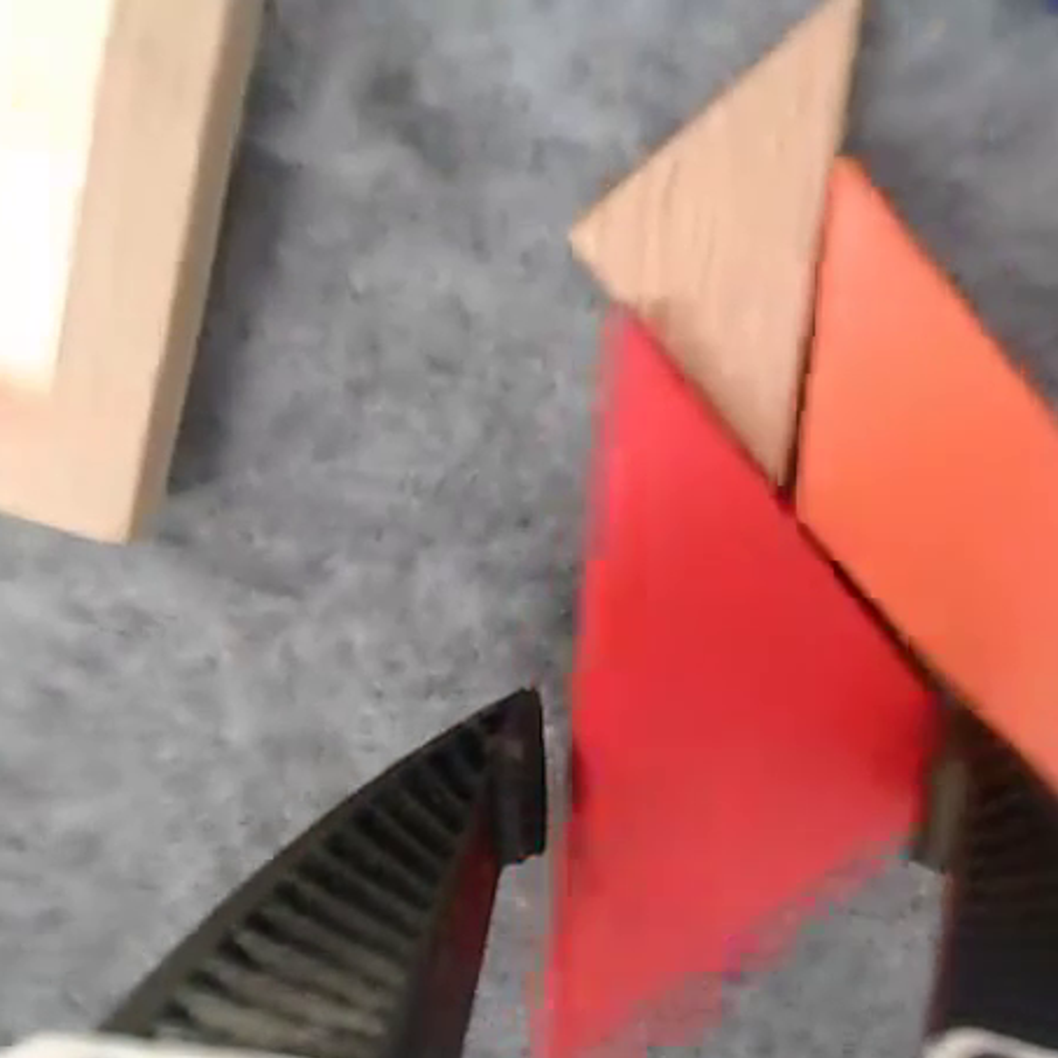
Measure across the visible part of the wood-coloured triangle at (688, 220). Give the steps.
Actual span ≈ 2.1 cm
Edge pixels: (594, 205), (817, 241)
Span in the image = √((817 − 594)² + (241 − 205)²) = 226 px
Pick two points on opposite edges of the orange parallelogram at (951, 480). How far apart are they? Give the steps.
Actual span ≈ 2.6 cm
Edge pixels: (842, 566), (1046, 406)
Span in the image = √((1046 − 842)² + (566 − 406)²) = 259 px
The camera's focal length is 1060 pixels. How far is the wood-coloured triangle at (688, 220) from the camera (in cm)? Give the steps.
Depth = focal length × actual span ÷ span in the image = 1060 × 2.1 ÷ 226 = 9.8 cm
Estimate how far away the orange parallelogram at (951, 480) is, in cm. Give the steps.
Depth = focal length × actual span ÷ span in the image = 1060 × 2.6 ÷ 259 = 10.6 cm
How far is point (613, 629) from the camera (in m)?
0.114
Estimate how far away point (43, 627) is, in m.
0.125
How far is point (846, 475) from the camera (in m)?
0.110
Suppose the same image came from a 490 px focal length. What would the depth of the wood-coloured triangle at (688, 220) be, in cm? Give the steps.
Depth = focal length × actual span ÷ span in the image = 490 × 2.1 ÷ 226 = 4.6 cm
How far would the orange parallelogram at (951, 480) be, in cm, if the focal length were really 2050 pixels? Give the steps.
Depth = focal length × actual span ÷ span in the image = 2050 × 2.6 ÷ 259 = 20.6 cm
